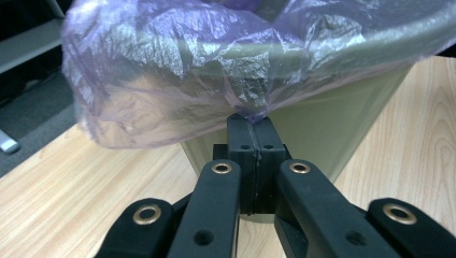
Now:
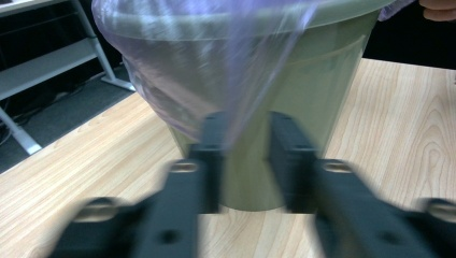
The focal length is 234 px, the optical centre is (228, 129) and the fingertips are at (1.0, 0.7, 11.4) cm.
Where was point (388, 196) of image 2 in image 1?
[407, 198]
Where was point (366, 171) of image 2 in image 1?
[381, 173]
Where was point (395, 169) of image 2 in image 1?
[409, 169]
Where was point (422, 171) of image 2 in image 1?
[436, 170]
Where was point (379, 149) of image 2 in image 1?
[391, 148]
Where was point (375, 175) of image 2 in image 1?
[391, 177]
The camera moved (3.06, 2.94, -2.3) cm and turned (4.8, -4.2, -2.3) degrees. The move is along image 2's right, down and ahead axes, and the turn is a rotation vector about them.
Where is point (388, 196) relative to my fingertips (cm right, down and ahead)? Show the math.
Match in image 1: (407, 198)
Lens distortion: small
Without the rotation = (407, 198) rotated by (-4.8, 4.2, 2.3) degrees = (439, 233)
Parallax in x = 439 - 388 = 51 px
Pixels from centre = 439 - 228 = 211 px
Depth = (focal length * move right - pixels from centre * move ahead) / parallax = (234 * 3.06 - 211 * (-2.3)) / 51 = (716.04 - (-485.3)) / 51 = 1201.34 / 51 = 23.6 cm
Right of the camera ~ 16.4 cm
Down from the camera ~ 6.8 cm
From the fingertips = (right, down, depth) - fingertips = (16.4, 6.8, 23.6) - (1.0, 0.7, 11.4) = (15.4, 6.1, 12.2) cm
Between the fingers? no
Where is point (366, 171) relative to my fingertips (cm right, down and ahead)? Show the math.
Match in image 1: (381, 173)
Lens distortion: small
Without the rotation = (381, 173) rotated by (-4.8, 4.2, 2.3) degrees = (408, 204)
Parallax in x = 408 - 366 = 42 px
Pixels from centre = 408 - 228 = 180 px
Depth = (focal length * move right - pixels from centre * move ahead) / parallax = (234 * 3.06 - 180 * (-2.3)) / 42 = (716.04 - (-414)) / 42 = 1130.04 / 42 = 26.9 cm
Right of the camera ~ 16.0 cm
Down from the camera ~ 4.9 cm
From the fingertips = (right, down, depth) - fingertips = (16.0, 4.9, 26.9) - (1.0, 0.7, 11.4) = (15.0, 4.2, 15.5) cm
Between the fingers? no
